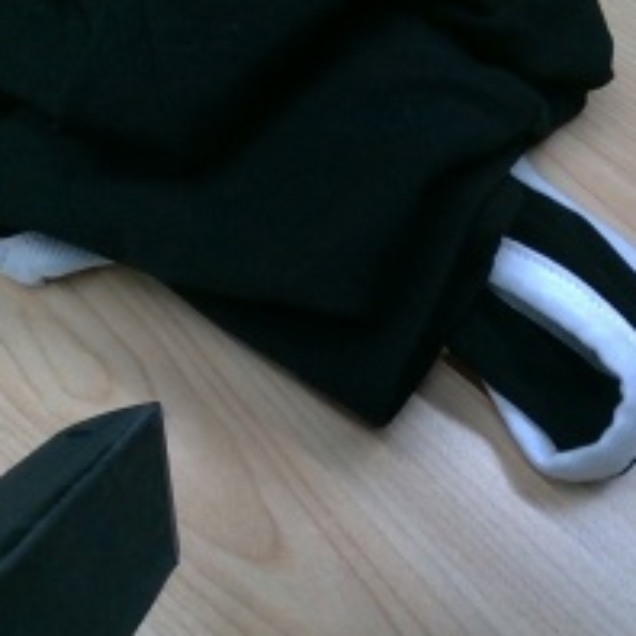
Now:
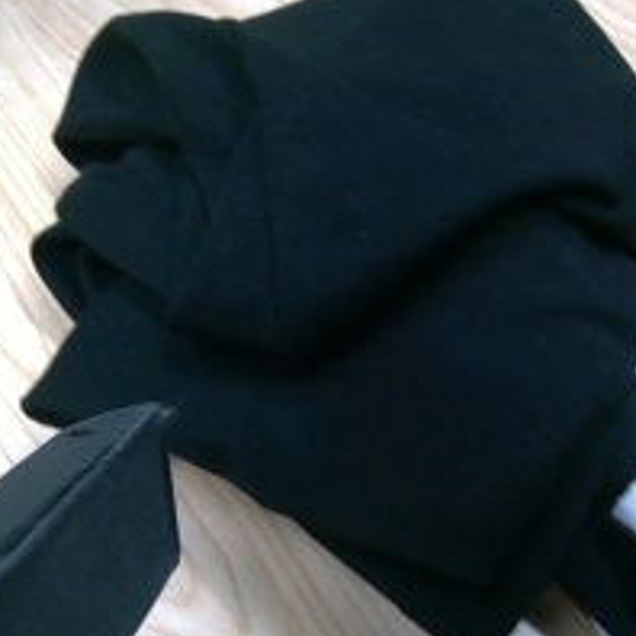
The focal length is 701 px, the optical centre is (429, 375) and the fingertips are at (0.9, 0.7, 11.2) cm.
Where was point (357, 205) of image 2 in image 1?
[226, 0]
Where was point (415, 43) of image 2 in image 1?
out of view
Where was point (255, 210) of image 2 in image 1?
[132, 13]
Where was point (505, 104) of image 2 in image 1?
out of view
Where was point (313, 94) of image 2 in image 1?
out of view
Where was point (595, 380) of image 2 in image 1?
[458, 134]
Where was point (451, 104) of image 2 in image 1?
out of view
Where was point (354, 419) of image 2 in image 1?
[239, 198]
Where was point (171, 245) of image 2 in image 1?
[56, 58]
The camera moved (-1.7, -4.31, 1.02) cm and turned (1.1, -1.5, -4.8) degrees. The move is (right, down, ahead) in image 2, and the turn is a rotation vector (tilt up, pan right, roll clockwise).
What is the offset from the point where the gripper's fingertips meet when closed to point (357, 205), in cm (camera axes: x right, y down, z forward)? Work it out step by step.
Same point in image 1: (226, 0)
Lens distortion: small
With the camera's turn undone = (226, 0) rotated by (-1.1, 1.5, 4.8) degrees = (279, 5)
Disparity in y = 5 − 205 = -200 px
Pixels from centre = 5 − 375 = -370 px
Depth = (focal length × move down − pixels from centre × move ahead) / disparity = (701 × (-4.31) − (-370) × 1.02) / (-200) = (-3021.31 − (-377.4)) / (-200) = -2643.91 / (-200) = 13.2 cm
Right of the camera = (x − centre x) × depth / focal length = (357 − 429) × 13.2 / 701 = -1.4 cm
Down from the camera = (y − centre y) × depth / focal length = (205 − 375) × 13.2 / 701 = -3.2 cm
Offset = (right, down, depth) − fingertips = (-1.4, -3.2, 13.2) − (0.9, 0.7, 11.2) = (-2.3, -3.9, 2.0) cm
Would closing now pinch that exact spot? no
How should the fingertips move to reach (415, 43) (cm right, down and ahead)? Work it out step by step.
Same point in image 1: out of view, so can't triangulate
Depth by eye ≈ 16.5 cm
Right of the camera = (x − centre x) × depth / focal length = (415 − 429) × 16.5 / 701 = -0.3 cm
Down from the camera = (y − centre y) × depth / focal length = (43 − 375) × 16.5 / 701 = -7.8 cm
Offset = (right, down, depth) − fingertips = (-0.3, -7.8, 16.5) − (0.9, 0.7, 11.2) = (-1.2, -8.5, 5.3) cm
Would closing now pinch that exact spot? no
